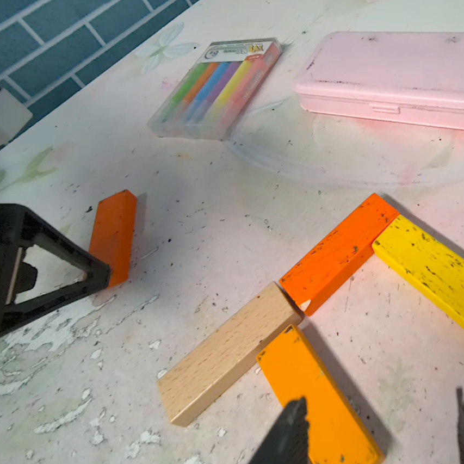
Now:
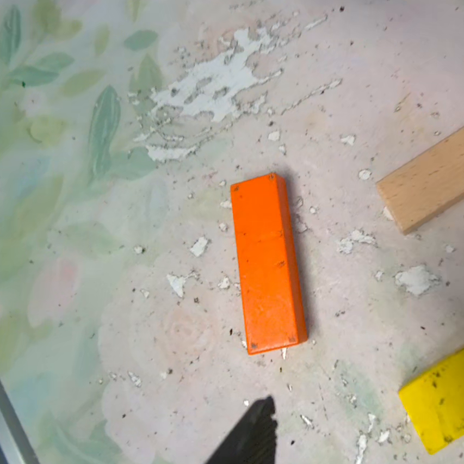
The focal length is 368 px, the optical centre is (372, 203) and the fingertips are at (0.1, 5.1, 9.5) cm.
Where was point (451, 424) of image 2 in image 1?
out of view
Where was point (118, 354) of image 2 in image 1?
out of view
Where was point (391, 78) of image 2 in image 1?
[196, 285]
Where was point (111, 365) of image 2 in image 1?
out of view
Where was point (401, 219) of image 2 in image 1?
[170, 412]
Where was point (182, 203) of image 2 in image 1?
[0, 437]
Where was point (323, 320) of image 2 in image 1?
out of view
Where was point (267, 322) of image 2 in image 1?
out of view
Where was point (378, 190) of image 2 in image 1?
[159, 387]
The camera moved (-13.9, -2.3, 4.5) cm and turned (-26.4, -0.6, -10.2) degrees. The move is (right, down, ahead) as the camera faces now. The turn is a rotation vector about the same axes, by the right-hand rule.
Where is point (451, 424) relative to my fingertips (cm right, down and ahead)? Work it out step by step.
In image 1: out of view, so can't triangulate
Estimated depth ≈ 16.9 cm
Right of the camera ≈ 3.6 cm
Down from the camera ≈ 9.5 cm
From the fingertips = (right, down, depth) − fingertips = (3.6, 9.5, 16.9) − (0.1, 5.1, 9.5) = (3.5, 4.4, 7.4) cm
Between the fingers? no
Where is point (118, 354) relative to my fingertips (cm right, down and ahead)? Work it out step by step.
In image 1: out of view, so can't triangulate
Estimated depth ≈ 21.8 cm
Right of the camera ≈ -15.1 cm
Down from the camera ≈ 8.4 cm
From the fingertips = (right, down, depth) − fingertips = (-15.1, 8.4, 21.8) − (0.1, 5.1, 9.5) = (-15.2, 3.3, 12.3) cm
Between the fingers? no
